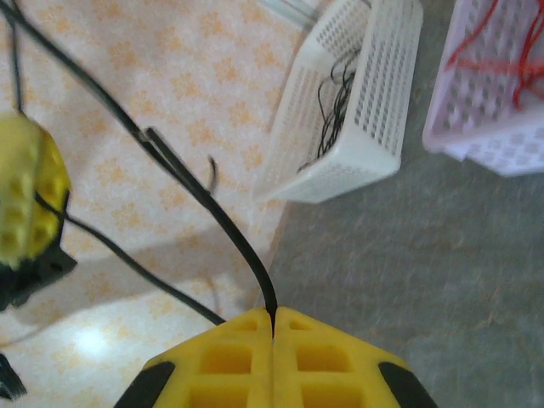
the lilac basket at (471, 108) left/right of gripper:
right
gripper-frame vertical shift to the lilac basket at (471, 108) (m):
up 0.024
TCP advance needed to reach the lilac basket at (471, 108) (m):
0.202
